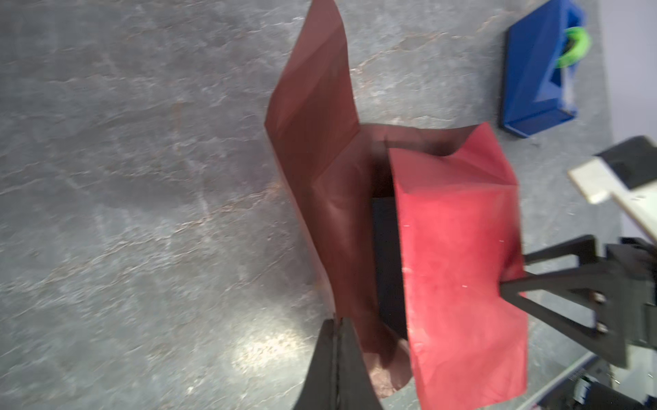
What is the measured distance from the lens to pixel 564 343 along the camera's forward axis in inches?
15.35

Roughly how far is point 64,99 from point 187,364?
0.210 m

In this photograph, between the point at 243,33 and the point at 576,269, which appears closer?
the point at 576,269

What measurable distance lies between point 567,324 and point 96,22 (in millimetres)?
426

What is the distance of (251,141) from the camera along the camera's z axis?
0.700 feet

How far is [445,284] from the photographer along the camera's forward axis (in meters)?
0.194

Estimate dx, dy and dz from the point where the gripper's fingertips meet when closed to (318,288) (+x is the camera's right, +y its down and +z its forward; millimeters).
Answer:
(-13, 31, 138)

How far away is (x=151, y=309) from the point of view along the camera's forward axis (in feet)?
0.598

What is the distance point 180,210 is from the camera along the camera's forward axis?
0.628 ft

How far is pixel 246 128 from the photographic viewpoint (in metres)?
0.212

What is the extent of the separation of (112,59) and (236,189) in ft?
0.421

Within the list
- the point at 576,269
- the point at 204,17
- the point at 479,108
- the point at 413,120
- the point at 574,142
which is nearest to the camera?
the point at 576,269

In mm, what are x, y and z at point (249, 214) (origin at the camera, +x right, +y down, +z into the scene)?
(-76, 11, 211)

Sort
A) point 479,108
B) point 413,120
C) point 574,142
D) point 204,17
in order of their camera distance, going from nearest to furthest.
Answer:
1. point 204,17
2. point 413,120
3. point 479,108
4. point 574,142

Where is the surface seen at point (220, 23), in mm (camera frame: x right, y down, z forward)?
(-100, -149, 206)

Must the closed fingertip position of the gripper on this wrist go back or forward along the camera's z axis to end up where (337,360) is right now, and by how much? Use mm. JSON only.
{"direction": "back", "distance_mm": 22}

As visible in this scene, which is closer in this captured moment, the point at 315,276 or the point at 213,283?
the point at 213,283

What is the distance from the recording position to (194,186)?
0.642 feet

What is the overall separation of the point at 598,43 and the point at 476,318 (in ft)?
2.059

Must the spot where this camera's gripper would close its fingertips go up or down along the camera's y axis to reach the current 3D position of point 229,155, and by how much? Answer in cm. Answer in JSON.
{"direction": "up", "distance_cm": 8.9}

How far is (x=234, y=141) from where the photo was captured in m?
0.208

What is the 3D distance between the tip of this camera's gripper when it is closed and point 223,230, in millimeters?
147

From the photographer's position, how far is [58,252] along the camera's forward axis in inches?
6.45

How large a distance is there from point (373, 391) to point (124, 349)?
213mm

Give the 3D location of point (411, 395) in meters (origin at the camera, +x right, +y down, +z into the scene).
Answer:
(0.091, 0.211, 0.269)

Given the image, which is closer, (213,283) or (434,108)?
(213,283)

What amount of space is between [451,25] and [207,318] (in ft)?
1.410
